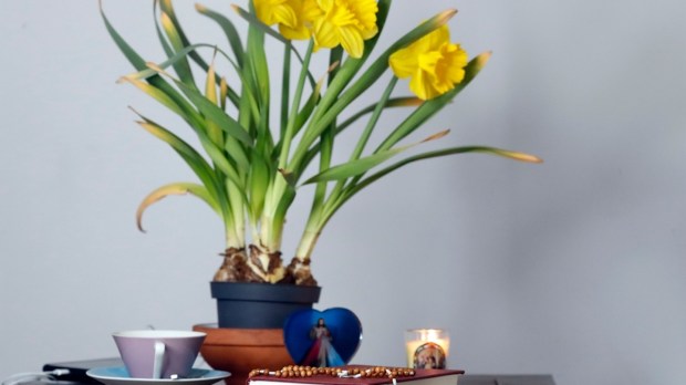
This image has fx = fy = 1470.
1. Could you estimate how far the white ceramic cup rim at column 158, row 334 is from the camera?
around 150.0 centimetres
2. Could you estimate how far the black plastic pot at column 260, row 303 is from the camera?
around 162.7 centimetres
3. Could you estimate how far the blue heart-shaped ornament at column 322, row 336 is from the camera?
around 152.4 centimetres
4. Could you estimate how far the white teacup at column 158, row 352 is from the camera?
around 144.3 centimetres
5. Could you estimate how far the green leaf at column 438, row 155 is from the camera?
around 170.4 centimetres
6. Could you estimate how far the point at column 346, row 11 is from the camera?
around 158.2 centimetres
